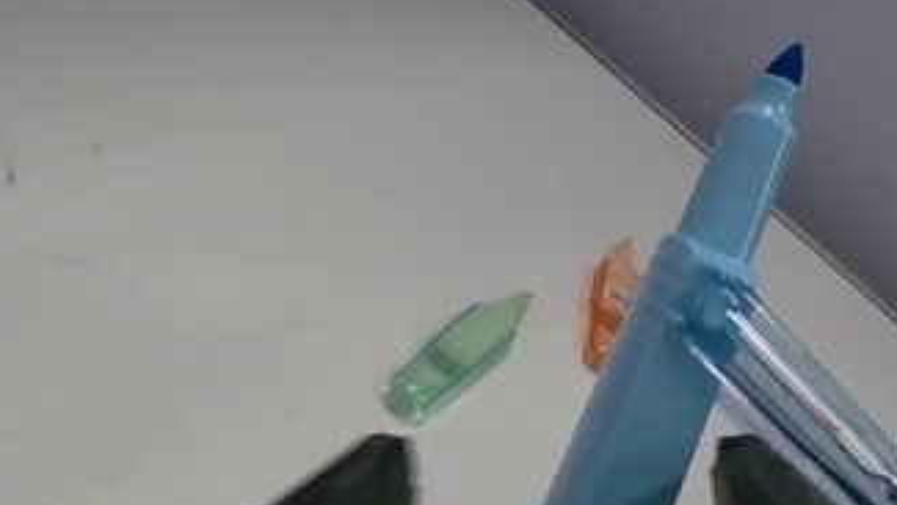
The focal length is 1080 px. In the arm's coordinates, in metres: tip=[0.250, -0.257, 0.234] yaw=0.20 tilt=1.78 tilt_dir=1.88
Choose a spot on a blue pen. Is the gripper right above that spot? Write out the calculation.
Blue pen: pixel (614, 492)
Spot straight below the gripper: (559, 453)
Error right in the image ≈ 0.006 m
Error up in the image ≈ -0.010 m
Image right, in the arm's axes = (cos(yaw), sin(yaw)) = (cos(0.20), sin(0.20)) = (0.980, 0.199)
Image up, in the arm's axes = (-sin(yaw), cos(yaw)) = (-0.199, 0.980)
Move = error right × image right + error up × image up = 0.006 × (0.980, 0.199) + (-0.010) × (-0.199, 0.980) = (0.008, -0.009) m
Goal = tip + move = (0.250, -0.257) + (0.008, -0.009) = (0.258, -0.266) m
Length of the move = √(0.008² + (-0.009)²) = 0.012 m
Lined up (within 0.02 m)? 0.012 < 0.02, so yes
